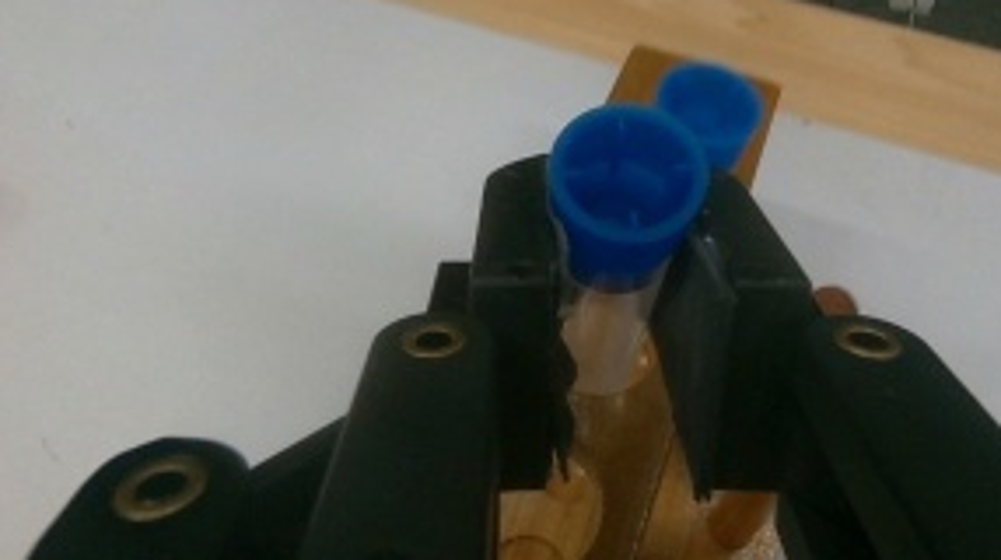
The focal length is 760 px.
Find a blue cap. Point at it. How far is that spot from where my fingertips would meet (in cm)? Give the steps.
Where the fingertips would meet: pixel (590, 229), depth ≈ 11.2 cm
Blue cap: pixel (628, 166), depth ≈ 8.9 cm
Ahead = object depth - fingertip depth = 8.9 - 11.2 = -2.3 cm
Right of the fingertips ≈ 0.3 cm
Down from the fingertips ≈ -0.9 cm
Total distance = √(ahead² + right² + down²) = √((-2.3)² + 0.3² + (-0.9)²) = 2.5 cm
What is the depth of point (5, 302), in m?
0.230
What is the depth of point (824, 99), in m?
0.317
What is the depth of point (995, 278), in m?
0.239
